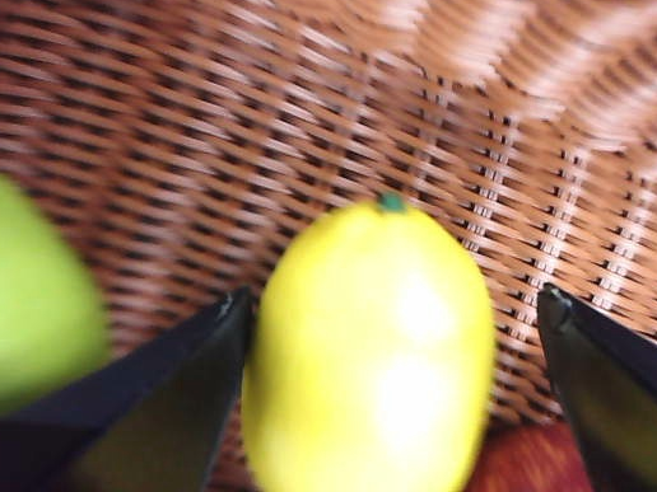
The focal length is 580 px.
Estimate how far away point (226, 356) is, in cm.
11.2
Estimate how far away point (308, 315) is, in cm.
11.5
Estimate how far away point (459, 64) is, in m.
0.158
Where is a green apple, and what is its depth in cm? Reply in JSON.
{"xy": [43, 321], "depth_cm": 11.9}
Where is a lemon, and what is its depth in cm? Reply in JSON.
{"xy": [368, 380], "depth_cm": 11.0}
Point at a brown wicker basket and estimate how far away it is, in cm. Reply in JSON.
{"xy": [224, 60], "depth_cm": 16.1}
